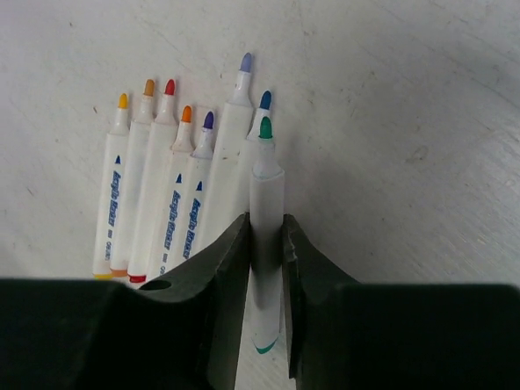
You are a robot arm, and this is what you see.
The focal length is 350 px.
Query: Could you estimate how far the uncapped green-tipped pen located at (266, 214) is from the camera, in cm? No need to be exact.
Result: The camera is 13 cm from the uncapped green-tipped pen located at (266, 214).
